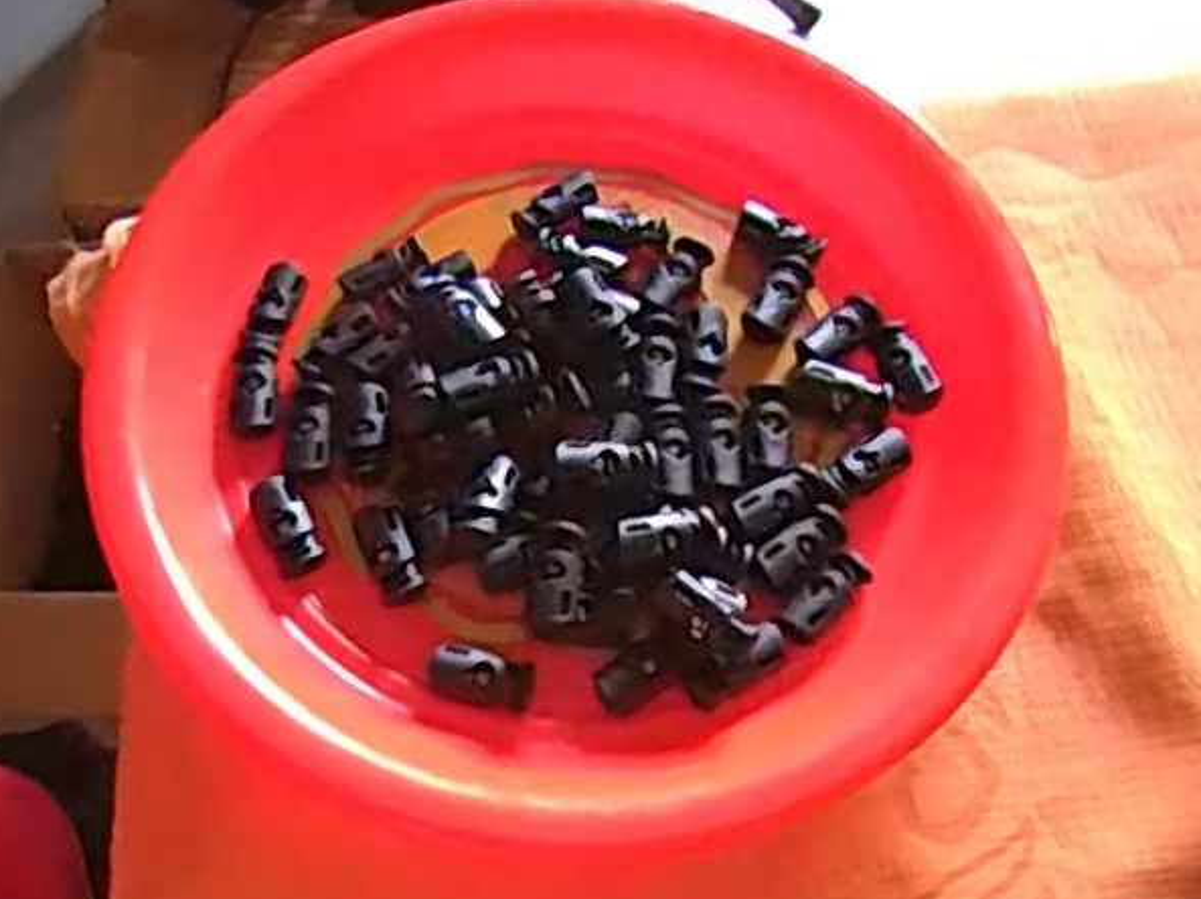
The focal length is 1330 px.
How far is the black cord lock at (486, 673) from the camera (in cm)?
34.2
